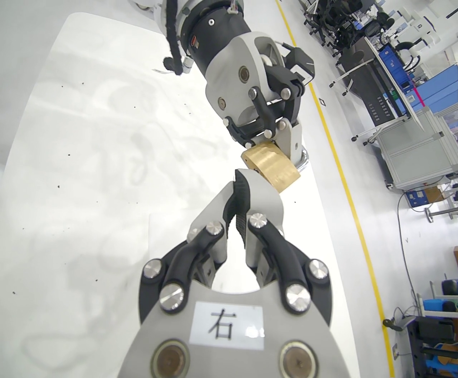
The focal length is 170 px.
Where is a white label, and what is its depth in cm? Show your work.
Position in the image: (218, 324)
Endpoints: (192, 323), (264, 329)
Size in the image = sqrt((264 - 192)^2 + (329 - 323)^2) = 72 px
True size: about 2.3 cm
Distance from the camera = focal length * true size / size in the image = 170 * 2.3 / 72 = 5.4 cm
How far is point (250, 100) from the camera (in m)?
0.139
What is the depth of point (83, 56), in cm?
29.2
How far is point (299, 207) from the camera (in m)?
0.408
